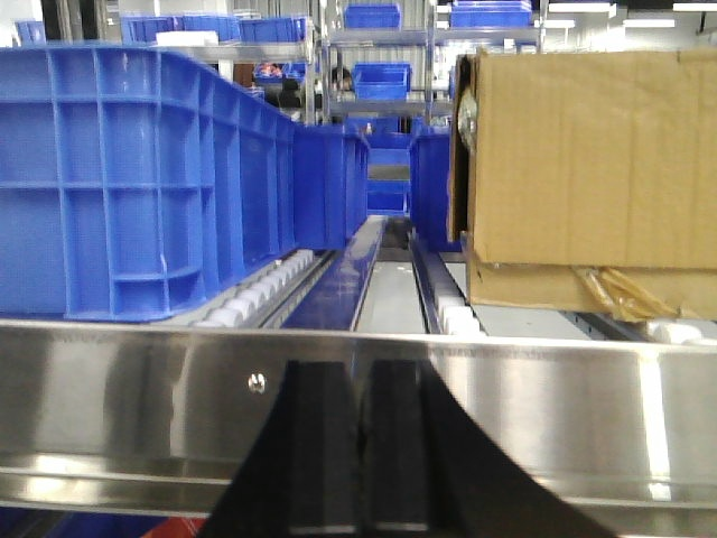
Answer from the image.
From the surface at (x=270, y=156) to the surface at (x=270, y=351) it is 35.7 centimeters.
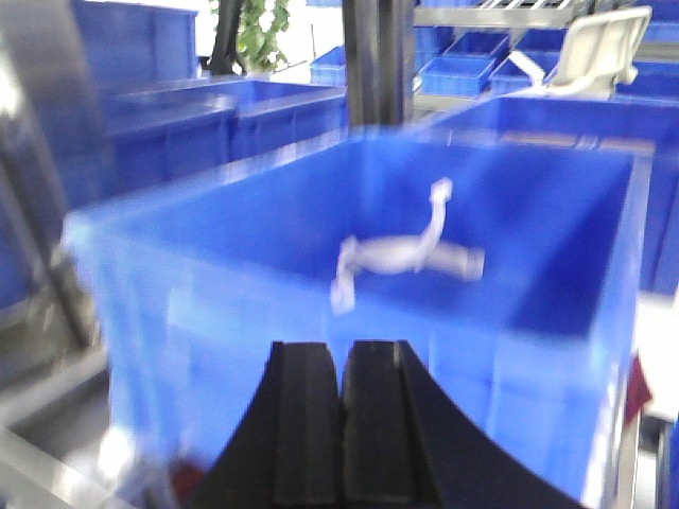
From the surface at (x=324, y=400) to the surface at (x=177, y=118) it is 62.7 centimeters.
